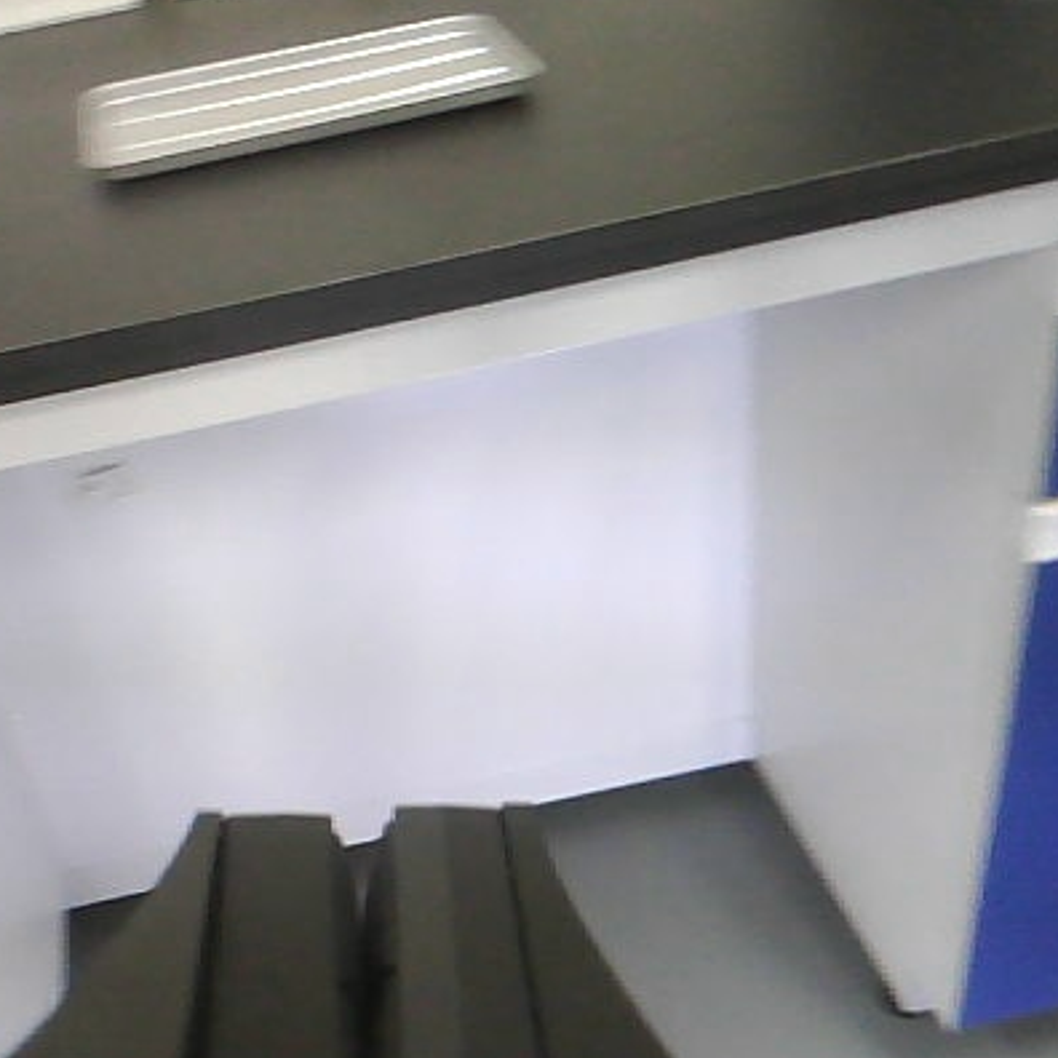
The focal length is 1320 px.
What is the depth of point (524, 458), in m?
1.05
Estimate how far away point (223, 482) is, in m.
1.01
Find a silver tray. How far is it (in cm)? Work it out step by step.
Pixel: (166, 121)
Edges: (82, 138), (525, 49)
Size in the image = √((525 − 82)² + (138 − 49)²) = 452 px
Actual size ≈ 24.5 cm
Depth = focal length × actual size ÷ size in the image = 1320 × 24.5 ÷ 452 = 71.5 cm
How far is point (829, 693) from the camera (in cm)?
102.3
